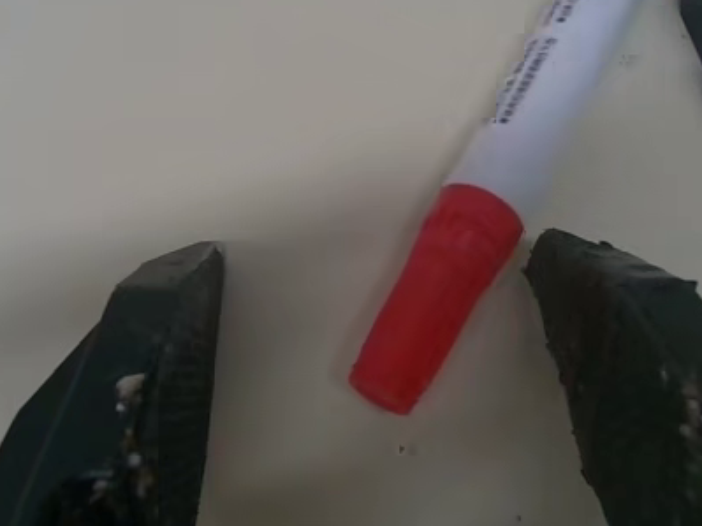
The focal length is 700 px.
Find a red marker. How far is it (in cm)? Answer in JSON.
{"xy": [470, 236], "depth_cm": 9.6}
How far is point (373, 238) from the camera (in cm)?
10.9
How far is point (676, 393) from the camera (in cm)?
6.5
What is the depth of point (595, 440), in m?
0.081
